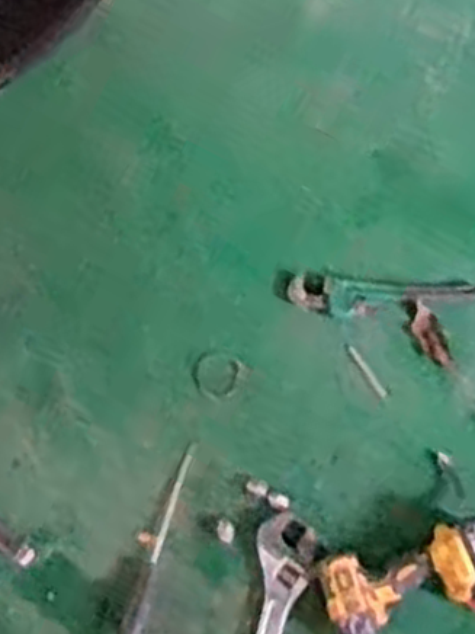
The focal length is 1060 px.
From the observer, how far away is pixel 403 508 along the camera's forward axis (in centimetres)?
153.4

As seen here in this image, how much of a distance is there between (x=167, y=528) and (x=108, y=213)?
1.699ft

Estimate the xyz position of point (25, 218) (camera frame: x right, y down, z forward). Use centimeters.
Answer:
(-33.9, -15.8, 168.5)

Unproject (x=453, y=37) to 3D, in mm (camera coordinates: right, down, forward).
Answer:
(374, -483, 1811)

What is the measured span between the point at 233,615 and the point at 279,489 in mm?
186

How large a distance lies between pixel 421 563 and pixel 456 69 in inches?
32.38

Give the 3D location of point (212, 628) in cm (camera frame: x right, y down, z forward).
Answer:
(-3.4, 41.8, 147.9)

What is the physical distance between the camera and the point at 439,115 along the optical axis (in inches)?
71.04

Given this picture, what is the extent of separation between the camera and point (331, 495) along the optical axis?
61.02 inches

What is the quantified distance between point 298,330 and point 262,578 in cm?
39.4

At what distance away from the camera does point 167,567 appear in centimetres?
153.0

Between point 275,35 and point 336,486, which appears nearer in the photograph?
point 336,486

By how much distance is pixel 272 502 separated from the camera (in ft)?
5.080

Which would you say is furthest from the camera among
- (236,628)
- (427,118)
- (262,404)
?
(427,118)

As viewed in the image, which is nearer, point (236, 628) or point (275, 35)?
point (236, 628)

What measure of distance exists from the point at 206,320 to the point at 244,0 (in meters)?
0.624

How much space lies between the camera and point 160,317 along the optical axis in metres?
1.693

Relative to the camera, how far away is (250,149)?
184.5 centimetres

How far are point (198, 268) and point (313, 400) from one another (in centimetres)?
29.2

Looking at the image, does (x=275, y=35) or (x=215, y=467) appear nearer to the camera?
(x=215, y=467)

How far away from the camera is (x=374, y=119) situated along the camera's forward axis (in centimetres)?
184.3

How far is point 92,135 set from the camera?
1.799 metres

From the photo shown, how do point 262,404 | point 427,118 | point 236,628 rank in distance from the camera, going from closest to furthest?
point 236,628 → point 262,404 → point 427,118
